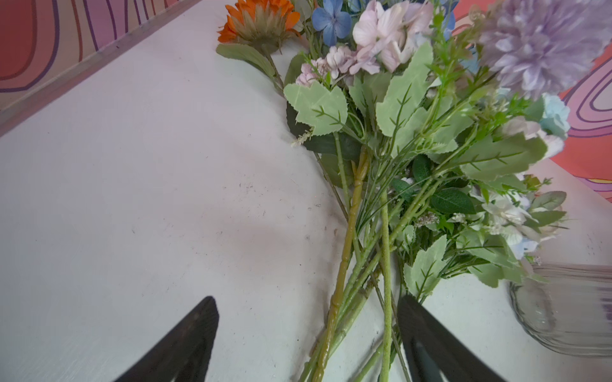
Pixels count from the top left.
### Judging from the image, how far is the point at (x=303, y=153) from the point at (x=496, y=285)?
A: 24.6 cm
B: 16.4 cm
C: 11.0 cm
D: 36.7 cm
A

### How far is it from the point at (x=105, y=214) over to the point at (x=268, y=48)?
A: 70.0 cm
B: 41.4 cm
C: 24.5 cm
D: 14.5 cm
C

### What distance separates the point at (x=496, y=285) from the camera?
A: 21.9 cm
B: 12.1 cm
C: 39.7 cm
A

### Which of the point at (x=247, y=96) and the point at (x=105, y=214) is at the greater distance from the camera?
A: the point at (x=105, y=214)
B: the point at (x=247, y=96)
B

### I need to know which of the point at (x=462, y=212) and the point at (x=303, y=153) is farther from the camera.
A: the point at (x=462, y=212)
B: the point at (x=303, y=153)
B

